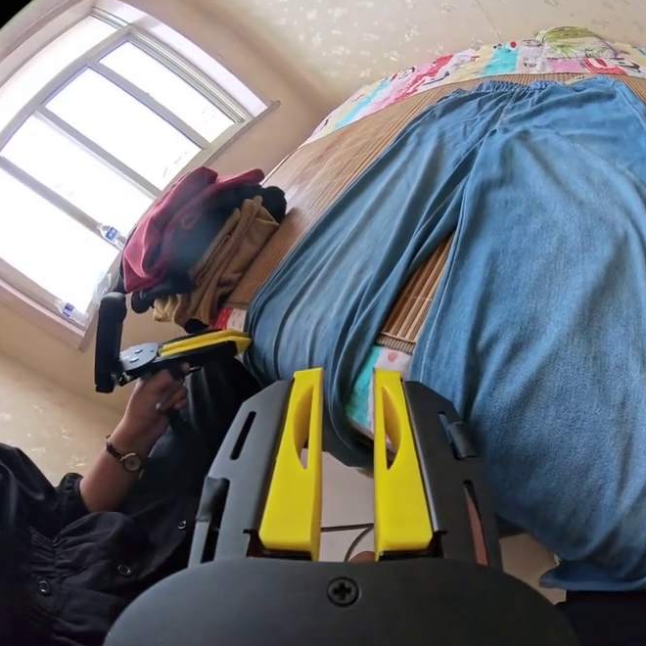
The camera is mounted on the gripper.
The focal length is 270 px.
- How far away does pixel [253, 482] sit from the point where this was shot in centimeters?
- It's about 6.5 centimeters away.
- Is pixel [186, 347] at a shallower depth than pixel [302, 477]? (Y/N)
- N
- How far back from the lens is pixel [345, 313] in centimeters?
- That's 25.3 centimeters.
